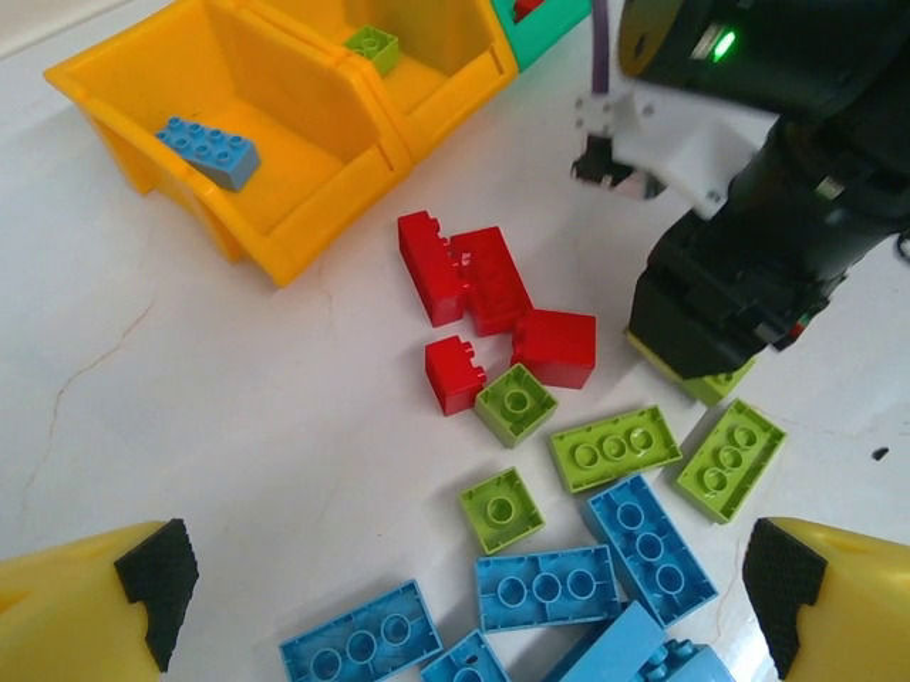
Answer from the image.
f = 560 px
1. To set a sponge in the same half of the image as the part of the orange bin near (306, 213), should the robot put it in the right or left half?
left
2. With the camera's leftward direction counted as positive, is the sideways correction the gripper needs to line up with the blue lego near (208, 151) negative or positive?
positive
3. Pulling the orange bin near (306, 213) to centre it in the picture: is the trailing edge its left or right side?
left
